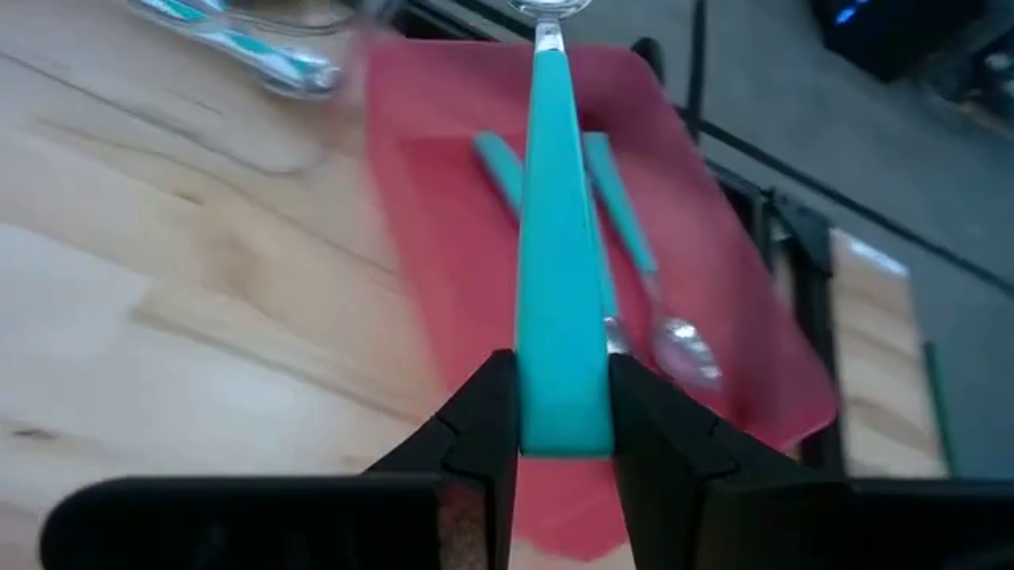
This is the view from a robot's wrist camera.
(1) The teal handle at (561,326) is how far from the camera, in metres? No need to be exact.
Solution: 0.10 metres
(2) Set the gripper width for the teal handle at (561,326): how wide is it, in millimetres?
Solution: 17 millimetres
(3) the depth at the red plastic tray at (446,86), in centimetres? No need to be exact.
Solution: 29 centimetres
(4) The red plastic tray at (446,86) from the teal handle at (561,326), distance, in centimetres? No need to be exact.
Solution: 23 centimetres
